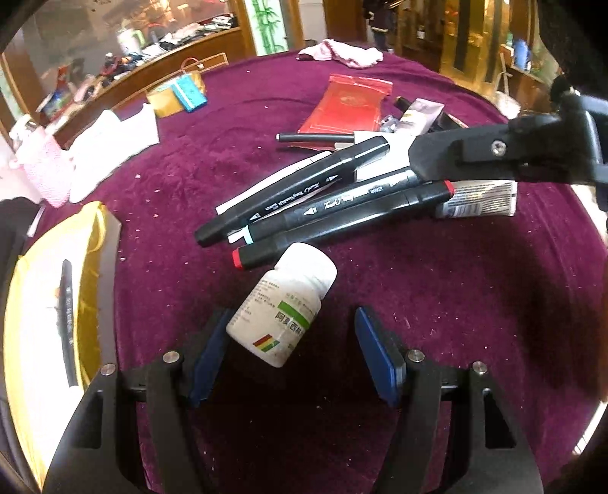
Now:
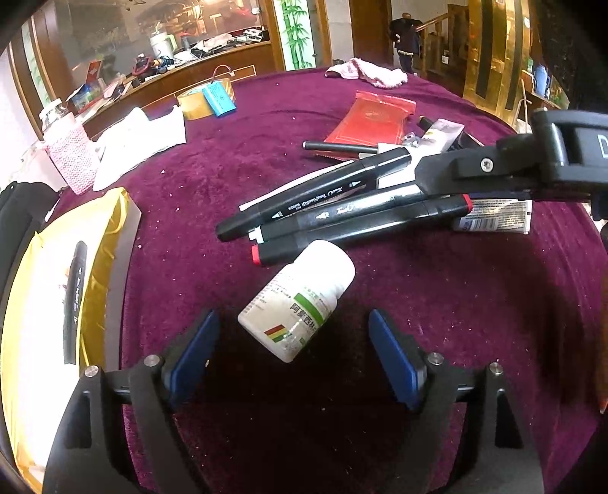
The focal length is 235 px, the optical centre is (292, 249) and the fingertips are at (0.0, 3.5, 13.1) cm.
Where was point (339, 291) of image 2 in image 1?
[322, 292]
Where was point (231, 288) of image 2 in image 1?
[217, 294]
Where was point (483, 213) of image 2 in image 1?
[466, 199]
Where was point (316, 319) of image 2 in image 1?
[301, 324]
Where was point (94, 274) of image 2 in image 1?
[82, 296]
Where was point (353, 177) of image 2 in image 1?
[330, 171]
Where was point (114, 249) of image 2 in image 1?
[98, 267]
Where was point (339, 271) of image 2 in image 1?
[319, 273]
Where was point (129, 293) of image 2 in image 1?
[118, 309]
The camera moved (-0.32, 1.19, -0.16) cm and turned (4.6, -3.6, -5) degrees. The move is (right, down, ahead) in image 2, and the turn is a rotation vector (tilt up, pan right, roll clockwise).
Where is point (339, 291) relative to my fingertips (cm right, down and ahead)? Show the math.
In image 1: (322, 292)
Lens distortion: small
With the camera's turn undone = (322, 292) rotated by (-4.6, 3.6, 5) degrees = (333, 316)
Shift in y = 316 - 291 = 25 px
Pixels from centre = 316 - 249 = 67 px
Depth = (focal length · move down - pixels from centre · move ahead) / shift = (235 · 1.19 - 67 · (-0.16)) / 25 = (279.65 - (-10.72)) / 25 = 290.37 / 25 = 11.6 cm
Right of the camera = (x - centre x) · depth / focal length = (339 - 292) · 11.6 / 235 = 2.3 cm
Down from the camera = (y - centre y) · depth / focal length = (291 - 249) · 11.6 / 235 = 2.1 cm
Offset = (right, down, depth) - fingertips = (2.3, 2.1, 11.6) - (0.0, 3.5, 13.1) = (2.3, -1.4, -1.5) cm
Between the fingers? maybe
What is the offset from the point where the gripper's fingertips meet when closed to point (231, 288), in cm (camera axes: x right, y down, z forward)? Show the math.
In image 1: (217, 294)
Lens distortion: small
With the camera's turn undone = (217, 294) rotated by (-4.6, 3.6, 5) degrees = (227, 307)
Shift in y = 307 - 288 = 19 px
Pixels from centre = 307 - 249 = 58 px
Depth = (focal length · move down - pixels from centre · move ahead) / shift = (235 · 1.19 - 58 · (-0.16)) / 19 = (279.65 - (-9.28)) / 19 = 288.93 / 19 = 15.2 cm
Right of the camera ≈ -4.1 cm
Down from the camera ≈ 2.6 cm
Offset = (right, down, depth) - fingertips = (-4.1, 2.6, 15.2) - (0.0, 3.5, 13.1) = (-4.1, -0.9, 2.1) cm
Between the fingers? no
